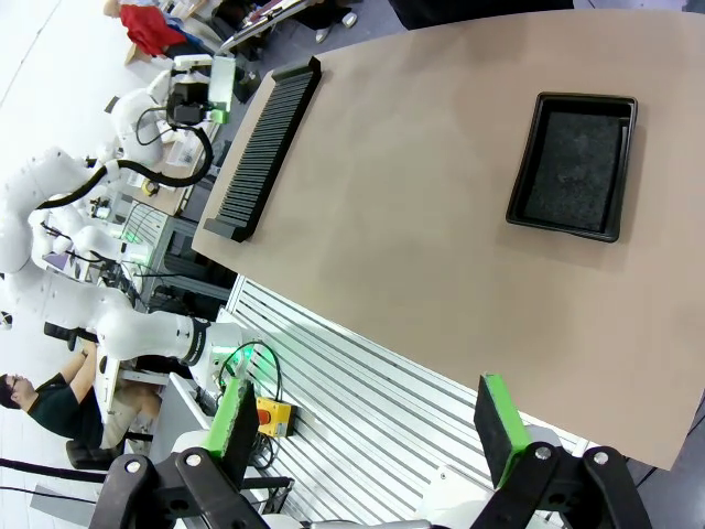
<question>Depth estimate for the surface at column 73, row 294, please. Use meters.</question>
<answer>0.694 m</answer>
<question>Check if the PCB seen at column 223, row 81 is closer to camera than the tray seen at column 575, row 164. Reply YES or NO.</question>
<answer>NO</answer>
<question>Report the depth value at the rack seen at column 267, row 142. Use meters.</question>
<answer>0.917 m</answer>
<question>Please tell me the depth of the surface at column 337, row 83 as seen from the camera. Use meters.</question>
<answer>0.827 m</answer>
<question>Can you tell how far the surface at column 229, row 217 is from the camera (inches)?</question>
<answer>36.4 in</answer>
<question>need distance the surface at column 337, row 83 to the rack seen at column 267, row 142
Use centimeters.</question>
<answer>22.6 cm</answer>
